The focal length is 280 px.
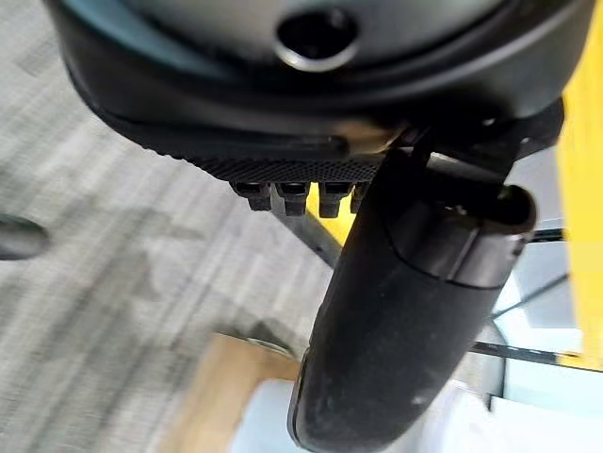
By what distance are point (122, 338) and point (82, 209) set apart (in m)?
0.229

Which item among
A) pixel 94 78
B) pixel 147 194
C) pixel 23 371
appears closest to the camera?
pixel 94 78

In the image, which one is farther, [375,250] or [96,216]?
[96,216]

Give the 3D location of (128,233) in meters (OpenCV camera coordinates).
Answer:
(-0.337, -0.009, 0.515)

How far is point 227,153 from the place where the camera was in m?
0.066

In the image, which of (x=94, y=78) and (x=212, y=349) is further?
(x=212, y=349)

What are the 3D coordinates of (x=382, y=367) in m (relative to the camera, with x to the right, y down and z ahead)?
(0.016, 0.030, 0.068)

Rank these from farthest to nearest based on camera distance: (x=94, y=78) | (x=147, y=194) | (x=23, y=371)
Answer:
(x=147, y=194) → (x=23, y=371) → (x=94, y=78)

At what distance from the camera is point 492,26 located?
42 mm

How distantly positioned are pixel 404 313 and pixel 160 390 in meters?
0.594

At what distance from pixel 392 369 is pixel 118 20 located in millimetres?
84

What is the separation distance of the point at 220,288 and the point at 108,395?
248mm

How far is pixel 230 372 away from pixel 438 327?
524 mm

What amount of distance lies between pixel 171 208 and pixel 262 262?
229 mm

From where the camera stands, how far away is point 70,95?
0.479 m

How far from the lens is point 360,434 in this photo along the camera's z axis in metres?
0.078

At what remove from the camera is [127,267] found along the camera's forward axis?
19.99 inches

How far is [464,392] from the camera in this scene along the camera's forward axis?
265mm

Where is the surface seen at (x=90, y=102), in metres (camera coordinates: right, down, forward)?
(-0.046, -0.028, 0.058)

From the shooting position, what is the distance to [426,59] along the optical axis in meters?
0.046

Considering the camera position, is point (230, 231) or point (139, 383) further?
point (230, 231)

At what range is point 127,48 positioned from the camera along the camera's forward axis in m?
0.046

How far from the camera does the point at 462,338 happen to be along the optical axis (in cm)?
6.4
